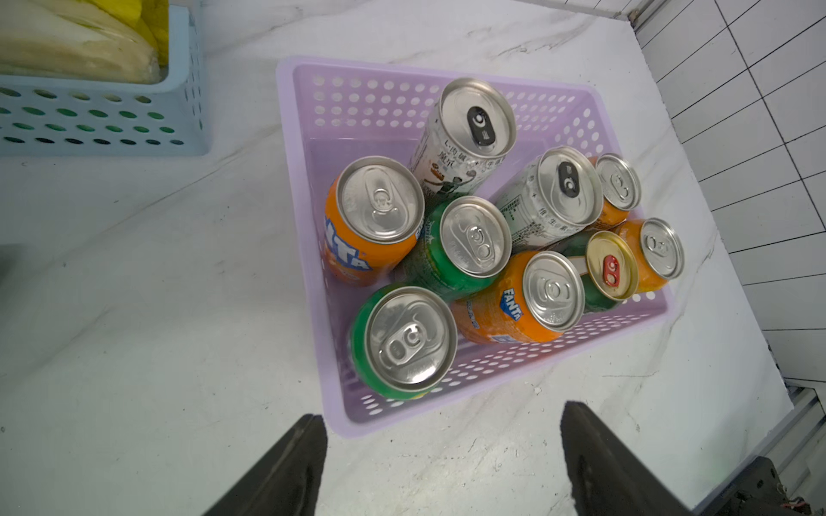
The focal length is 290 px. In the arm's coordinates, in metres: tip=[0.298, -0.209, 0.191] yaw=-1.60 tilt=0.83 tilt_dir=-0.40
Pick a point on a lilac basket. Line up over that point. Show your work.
Lilac basket: pixel (354, 108)
Where the gripper would land: (380, 395)
Offset right in the picture ≈ -0.022 m
Offset up in the picture ≈ 0.222 m
Picture right, in the arm's axes = (cos(yaw), sin(yaw)) = (cos(-1.60), sin(-1.60)) = (-0.029, -1.000)
Picture up, in the arm's axes = (-sin(yaw), cos(yaw)) = (1.000, -0.029)
Move = offset right * picture right + offset up * picture up = -0.022 * (-0.029, -1.000) + 0.222 * (1.000, -0.029) = (0.223, 0.016) m
Target = tip + move = (0.298, -0.209) + (0.223, 0.016) = (0.521, -0.193) m
Length of the move = sqrt(0.223^2 + 0.016^2) = 0.224 m
Lined up before moving (within 0.02 m)? 0.224 >= 0.02, so no
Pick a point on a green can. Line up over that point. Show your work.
Green can: pixel (457, 259)
Where the gripper would land: (380, 395)
Offset right in the picture ≈ 0.045 m
Offset up in the picture ≈ 0.075 m
Picture right, in the arm's axes = (cos(yaw), sin(yaw)) = (cos(-1.60), sin(-1.60)) = (-0.029, -1.000)
Picture up, in the arm's axes = (-sin(yaw), cos(yaw)) = (1.000, -0.029)
Move = offset right * picture right + offset up * picture up = 0.045 * (-0.029, -1.000) + 0.075 * (1.000, -0.029) = (0.074, -0.047) m
Target = tip + move = (0.298, -0.209) + (0.074, -0.047) = (0.372, -0.256) m
Length of the move = sqrt(0.074^2 + (-0.047)^2) = 0.088 m
Lined up before moving (within 0.02 m)? 0.088 >= 0.02, so no
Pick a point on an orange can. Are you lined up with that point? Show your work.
Orange can: pixel (374, 208)
Where the gripper would land: (380, 395)
Offset right in the picture ≈ -0.010 m
Offset up in the picture ≈ 0.098 m
Picture right, in the arm's axes = (cos(yaw), sin(yaw)) = (cos(-1.60), sin(-1.60)) = (-0.029, -1.000)
Picture up, in the arm's axes = (-sin(yaw), cos(yaw)) = (1.000, -0.029)
Move = offset right * picture right + offset up * picture up = -0.010 * (-0.029, -1.000) + 0.098 * (1.000, -0.029) = (0.098, 0.007) m
Target = tip + move = (0.298, -0.209) + (0.098, 0.007) = (0.396, -0.202) m
Length of the move = sqrt(0.098^2 + 0.007^2) = 0.098 m
Lined up (within 0.02 m)? 0.098 >= 0.02, so no
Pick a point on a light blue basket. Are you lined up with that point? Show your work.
Light blue basket: pixel (93, 130)
Where the gripper would land: (380, 395)
Offset right in the picture ≈ -0.193 m
Offset up in the picture ≈ 0.159 m
Picture right, in the arm's axes = (cos(yaw), sin(yaw)) = (cos(-1.60), sin(-1.60)) = (-0.029, -1.000)
Picture up, in the arm's axes = (-sin(yaw), cos(yaw)) = (1.000, -0.029)
Move = offset right * picture right + offset up * picture up = -0.193 * (-0.029, -1.000) + 0.159 * (1.000, -0.029) = (0.165, 0.188) m
Target = tip + move = (0.298, -0.209) + (0.165, 0.188) = (0.463, -0.021) m
Length of the move = sqrt(0.165^2 + 0.188^2) = 0.250 m
Lined up (within 0.02 m)? 0.250 >= 0.02, so no
